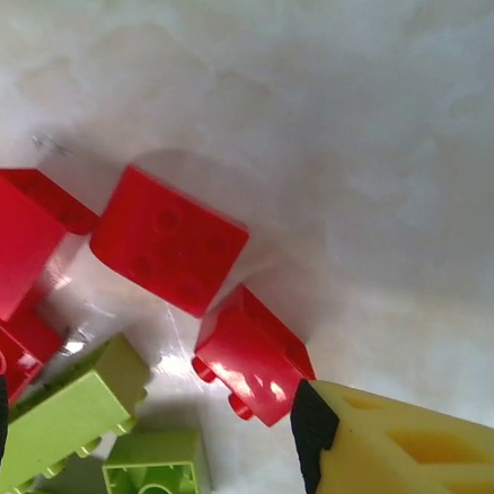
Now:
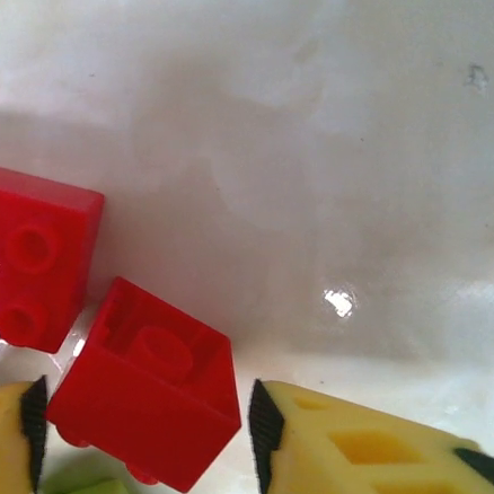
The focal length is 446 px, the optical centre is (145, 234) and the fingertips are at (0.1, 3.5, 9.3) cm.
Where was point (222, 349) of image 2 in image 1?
[302, 348]
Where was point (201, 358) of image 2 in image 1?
[291, 347]
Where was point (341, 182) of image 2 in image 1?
[408, 256]
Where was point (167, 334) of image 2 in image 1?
[272, 325]
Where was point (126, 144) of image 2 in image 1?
[273, 198]
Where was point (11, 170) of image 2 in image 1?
[192, 195]
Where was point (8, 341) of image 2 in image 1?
[175, 301]
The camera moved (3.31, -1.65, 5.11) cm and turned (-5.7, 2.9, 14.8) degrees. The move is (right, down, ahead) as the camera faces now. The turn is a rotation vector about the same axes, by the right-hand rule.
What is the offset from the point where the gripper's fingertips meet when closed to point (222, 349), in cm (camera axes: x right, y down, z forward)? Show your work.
Match in image 1: (302, 348)
Lens distortion: small
Without the rotation = (302, 348) rotated by (5.7, -2.9, -14.8) degrees = (292, 261)
Shift in y = 261 - 349 = -88 px
Pixels from centre = 261 - 234 = 27 px
Depth = (focal length * move down - pixels from centre * move ahead) / shift = (446 * (-1.65) - 27 * 5.11) / (-88) = (-735.9 - 137.97) / (-88) = -873.87 / (-88) = 9.9 cm
Right of the camera = (x - centre x) * depth / focal length = (222 - 145) * 9.9 / 446 = 1.7 cm
Down from the camera = (y - centre y) * depth / focal length = (349 - 234) * 9.9 / 446 = 2.6 cm
Offset = (right, down, depth) - fingertips = (1.7, 2.6, 9.9) - (0.1, 3.5, 9.3) = (1.6, -0.9, 0.6) cm
If I closed now, would that point be between the fingertips? maybe
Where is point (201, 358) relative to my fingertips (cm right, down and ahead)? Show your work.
Match in image 1: (291, 347)
Lens distortion: small
Without the rotation = (291, 347) rotated by (5.7, -2.9, -14.8) degrees = (282, 263)
Shift in y = 263 - 358 = -95 px
Pixels from centre = 263 - 234 = 29 px
Depth = (focal length * move down - pixels from centre * move ahead) / shift = (446 * (-1.65) - 29 * 5.11) / (-95) = (-735.9 - 148.19) / (-95) = -884.09 / (-95) = 9.3 cm
Right of the camera = (x - centre x) * depth / focal length = (201 - 145) * 9.3 / 446 = 1.2 cm
Down from the camera = (y - centre y) * depth / focal length = (358 - 234) * 9.3 / 446 = 2.6 cm
Offset = (right, down, depth) - fingertips = (1.2, 2.6, 9.3) - (0.1, 3.5, 9.3) = (1.1, -0.9, 0.0) cm
If I closed now, would that point be between the fingertips? yes
